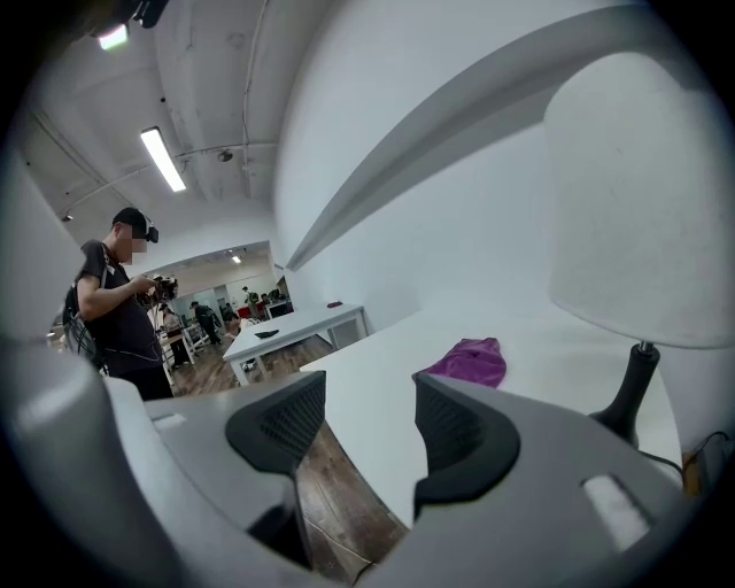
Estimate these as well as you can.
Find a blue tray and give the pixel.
not found
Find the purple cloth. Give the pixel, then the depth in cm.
column 470, row 362, 31 cm
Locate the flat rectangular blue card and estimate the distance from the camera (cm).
flat rectangular blue card not found
